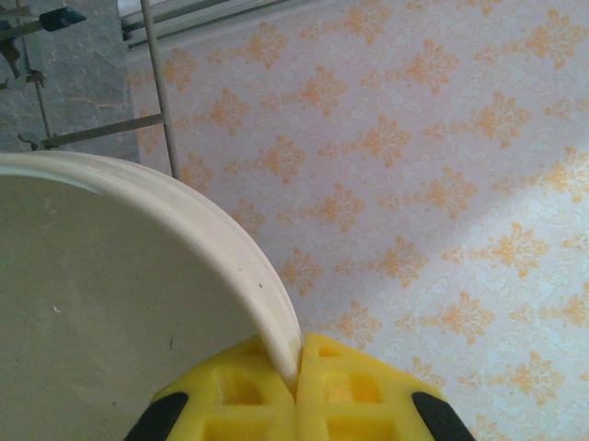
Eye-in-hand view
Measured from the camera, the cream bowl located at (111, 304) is 11.9 centimetres away.
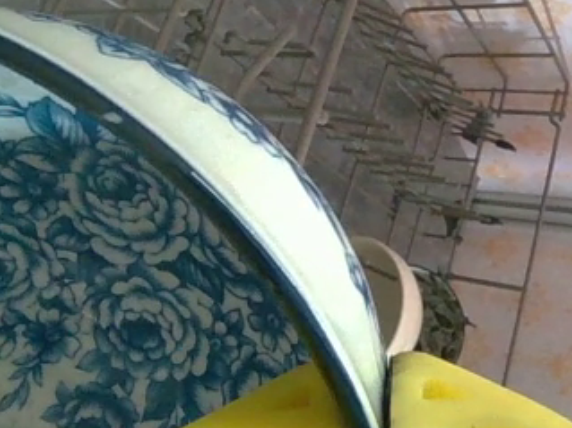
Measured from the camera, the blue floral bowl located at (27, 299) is 14.4 centimetres away.
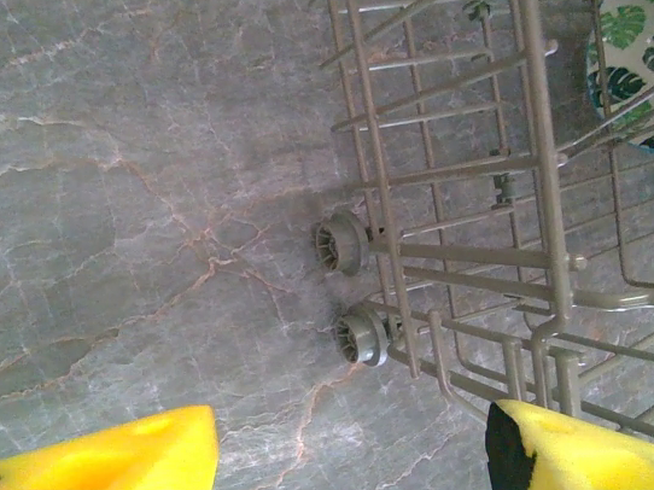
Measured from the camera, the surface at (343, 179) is 27.7 centimetres away.
